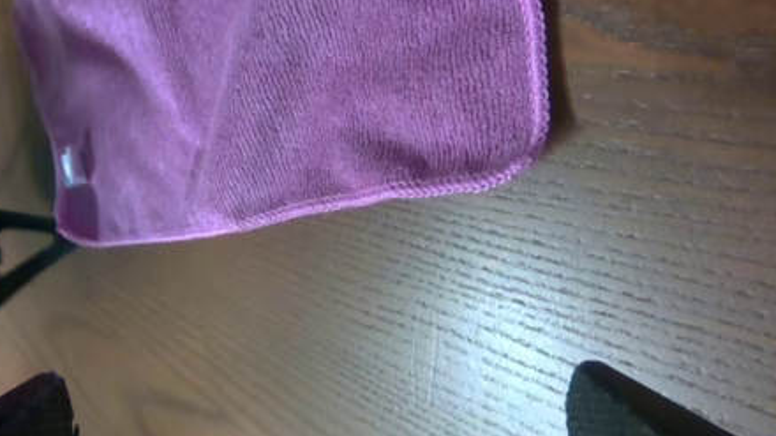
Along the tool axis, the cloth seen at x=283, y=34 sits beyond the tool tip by 15cm.
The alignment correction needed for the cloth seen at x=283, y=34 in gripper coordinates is 1cm left and 4cm up.
